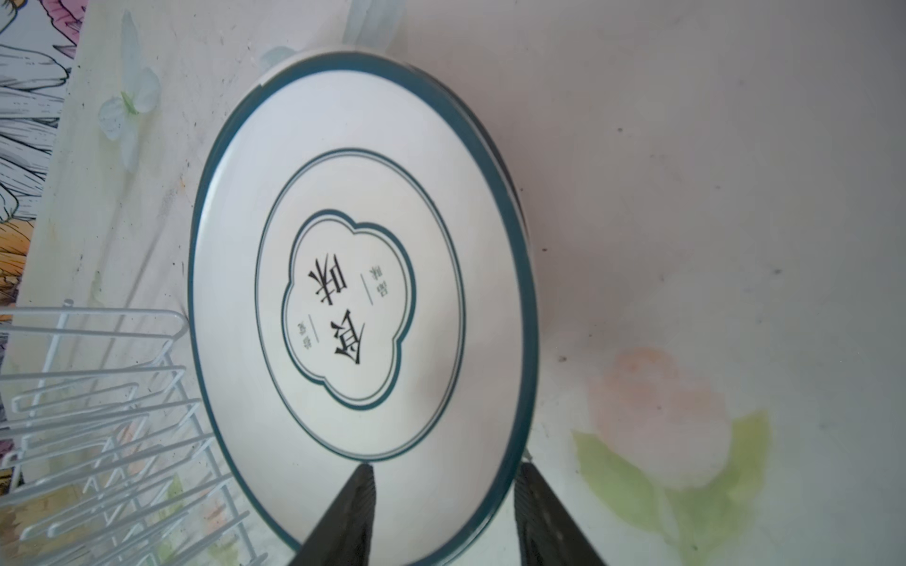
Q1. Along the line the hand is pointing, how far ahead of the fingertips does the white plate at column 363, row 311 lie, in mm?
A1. 53 millimeters

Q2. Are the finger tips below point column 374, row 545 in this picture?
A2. nope

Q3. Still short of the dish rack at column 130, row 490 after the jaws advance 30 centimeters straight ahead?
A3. nope

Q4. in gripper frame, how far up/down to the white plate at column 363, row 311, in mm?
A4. up 25 millimeters

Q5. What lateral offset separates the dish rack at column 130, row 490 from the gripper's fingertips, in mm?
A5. left 329 millimeters

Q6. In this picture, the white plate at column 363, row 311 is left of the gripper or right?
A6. left

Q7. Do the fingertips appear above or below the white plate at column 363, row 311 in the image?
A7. below

